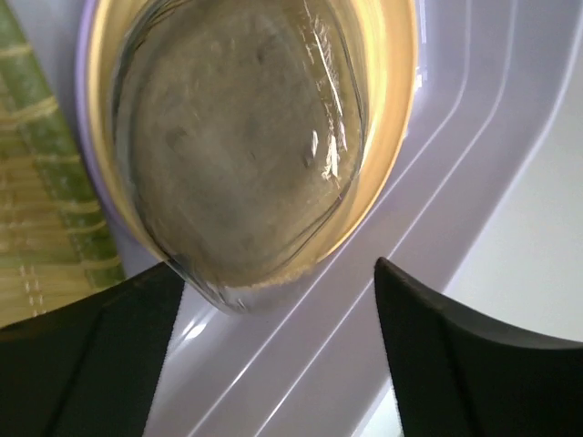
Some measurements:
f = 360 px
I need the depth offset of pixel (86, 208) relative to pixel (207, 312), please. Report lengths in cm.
-10.3cm
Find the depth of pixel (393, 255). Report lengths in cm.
24.0cm
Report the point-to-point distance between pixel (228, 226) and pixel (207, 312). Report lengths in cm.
7.3cm
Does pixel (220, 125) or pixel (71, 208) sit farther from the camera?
pixel (220, 125)
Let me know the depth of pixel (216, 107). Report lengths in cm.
16.4cm
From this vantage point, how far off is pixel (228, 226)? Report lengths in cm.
18.4cm
